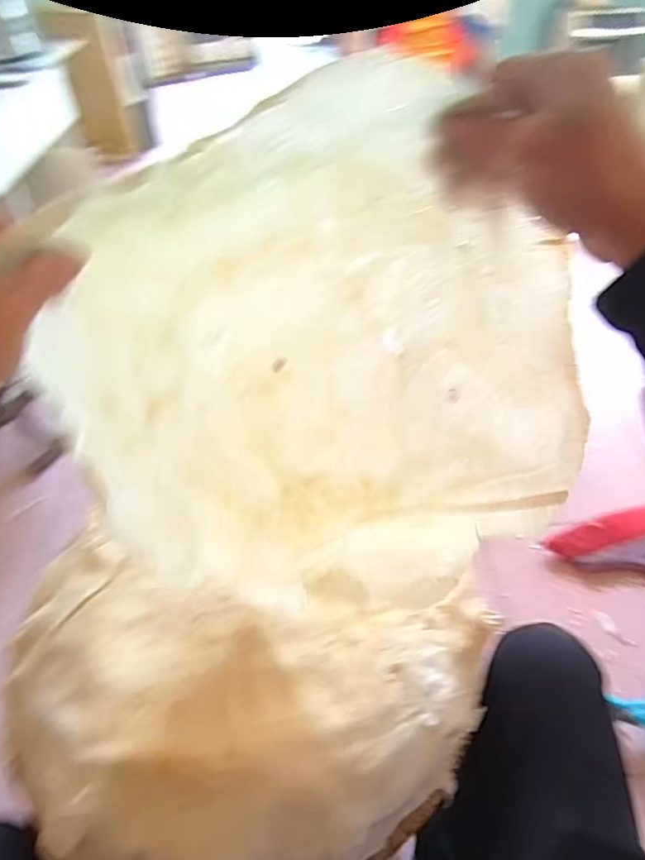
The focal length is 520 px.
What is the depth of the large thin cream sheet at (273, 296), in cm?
37.5
